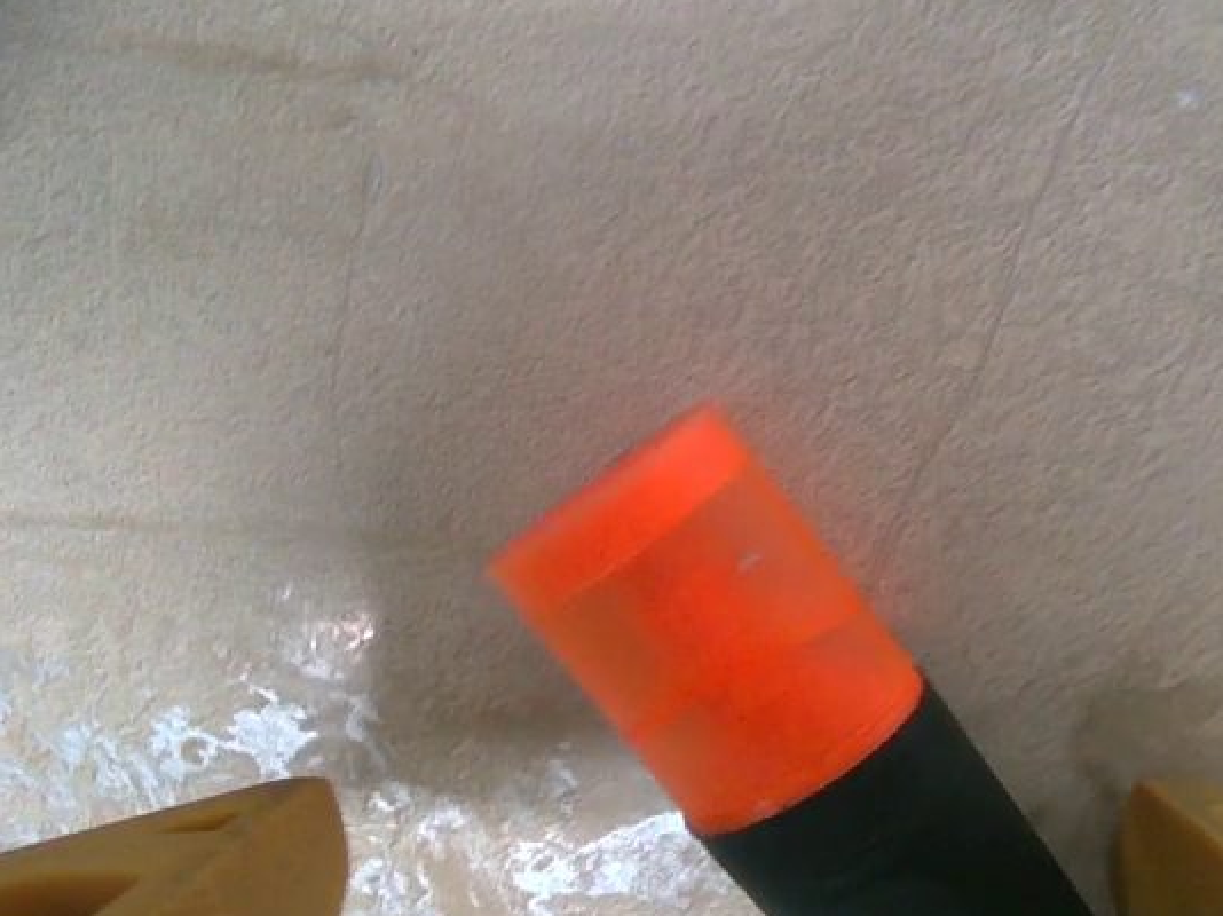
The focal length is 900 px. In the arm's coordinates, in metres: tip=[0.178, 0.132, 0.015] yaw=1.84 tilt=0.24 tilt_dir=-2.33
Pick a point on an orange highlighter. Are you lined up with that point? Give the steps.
Orange highlighter: pixel (706, 642)
Where the gripper would land: (742, 841)
Error right in the picture ≈ -0.002 m
Error up in the picture ≈ 0.026 m
Picture right, in the arm's axes = (cos(yaw), sin(yaw)) = (cos(1.84), sin(1.84)) = (-0.266, 0.964)
Picture up, in the arm's axes = (-sin(yaw), cos(yaw)) = (-0.964, -0.266)
Move = error right * picture right + error up * picture up = -0.002 * (-0.266, 0.964) + 0.026 * (-0.964, -0.266) = (-0.025, -0.009) m
New position = tip + move = (0.178, 0.132) + (-0.025, -0.009) = (0.153, 0.123) m
Length of the move = sqrt((-0.025)^2 + (-0.009)^2) = 0.027 m
Lined up (within 0.02 m)? 0.027 >= 0.02, so no
